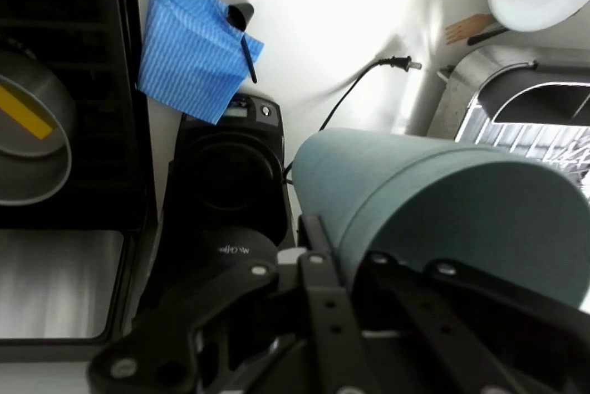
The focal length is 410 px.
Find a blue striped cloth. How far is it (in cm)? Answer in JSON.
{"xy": [198, 53], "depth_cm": 54.5}
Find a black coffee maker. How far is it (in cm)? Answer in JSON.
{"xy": [228, 176], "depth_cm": 62.6}
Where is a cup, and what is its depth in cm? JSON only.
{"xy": [369, 171], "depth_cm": 14.7}
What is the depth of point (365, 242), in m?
0.127
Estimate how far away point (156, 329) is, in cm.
9.5
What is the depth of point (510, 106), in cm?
46.8
